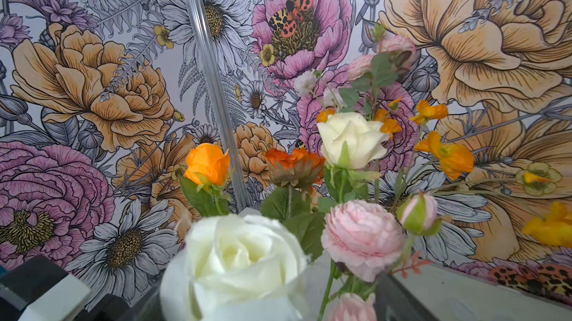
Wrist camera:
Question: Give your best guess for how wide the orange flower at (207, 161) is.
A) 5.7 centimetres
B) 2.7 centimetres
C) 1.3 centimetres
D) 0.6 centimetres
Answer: A)

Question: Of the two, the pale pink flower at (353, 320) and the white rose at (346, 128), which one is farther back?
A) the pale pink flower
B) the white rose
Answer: B)

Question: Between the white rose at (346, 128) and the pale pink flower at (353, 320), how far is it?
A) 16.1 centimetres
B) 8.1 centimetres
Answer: A)

